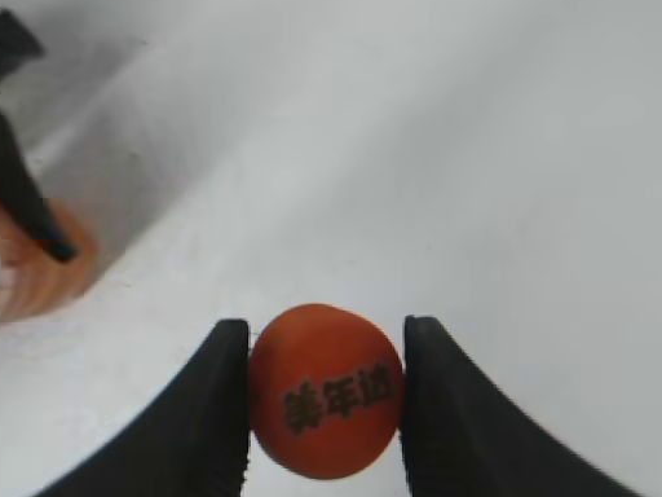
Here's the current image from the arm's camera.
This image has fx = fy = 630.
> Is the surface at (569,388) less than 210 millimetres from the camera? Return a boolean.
false
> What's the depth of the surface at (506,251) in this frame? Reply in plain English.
The photo places the surface at (506,251) at a depth of 358 millimetres.
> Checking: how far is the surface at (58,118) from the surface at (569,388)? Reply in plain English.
The 3D distance between the surface at (58,118) and the surface at (569,388) comes to 316 millimetres.
